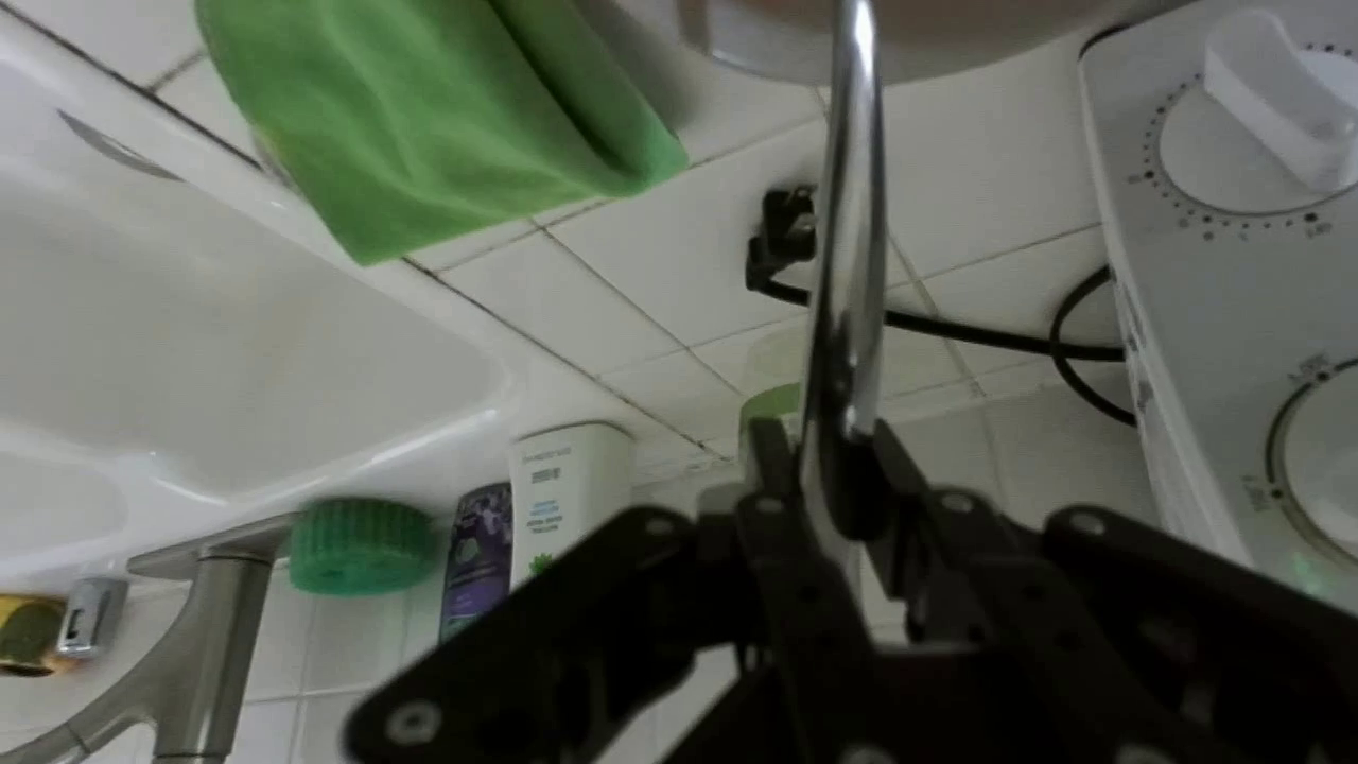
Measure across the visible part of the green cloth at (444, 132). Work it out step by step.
Real size ≈ 12.4 cm
Opposite edges: (256, 132), (669, 132)
Size in pixels = 669 - 256 = 413 px
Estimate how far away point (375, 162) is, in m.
0.244
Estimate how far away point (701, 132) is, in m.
0.251
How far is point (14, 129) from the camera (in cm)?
49.0
